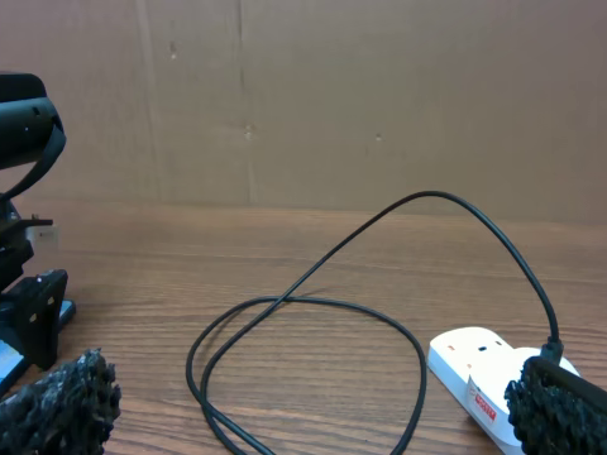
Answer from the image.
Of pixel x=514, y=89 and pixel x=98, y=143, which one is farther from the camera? Pixel x=98, y=143
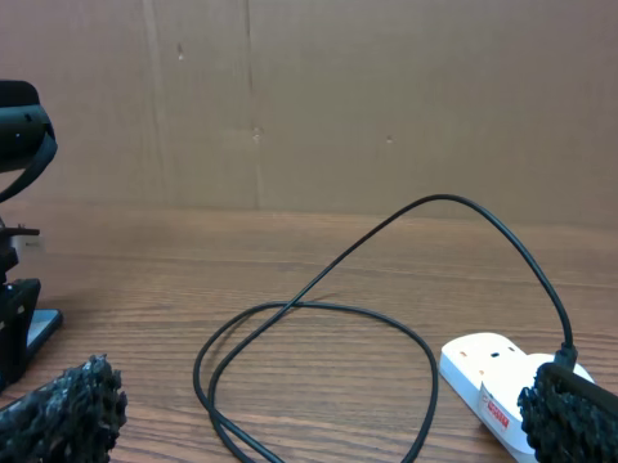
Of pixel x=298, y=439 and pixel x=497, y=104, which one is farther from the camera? Pixel x=497, y=104
